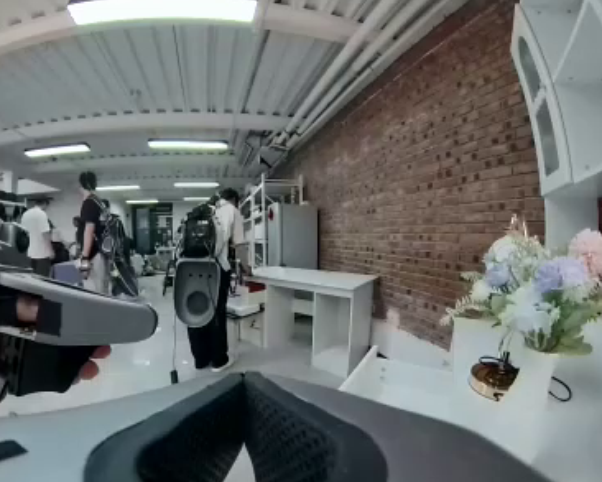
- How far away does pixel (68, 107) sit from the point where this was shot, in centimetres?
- Pixel (68, 107) sits about 220.2 cm away.
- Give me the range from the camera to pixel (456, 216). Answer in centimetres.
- Somewhere near 153.3 cm.
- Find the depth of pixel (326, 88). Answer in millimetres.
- About 2305 mm from the camera.
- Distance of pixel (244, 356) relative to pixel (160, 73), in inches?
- About 123.8 in apart.
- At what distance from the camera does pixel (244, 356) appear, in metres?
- I'd estimate 2.105 m.
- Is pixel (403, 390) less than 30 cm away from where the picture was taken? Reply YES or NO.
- NO.
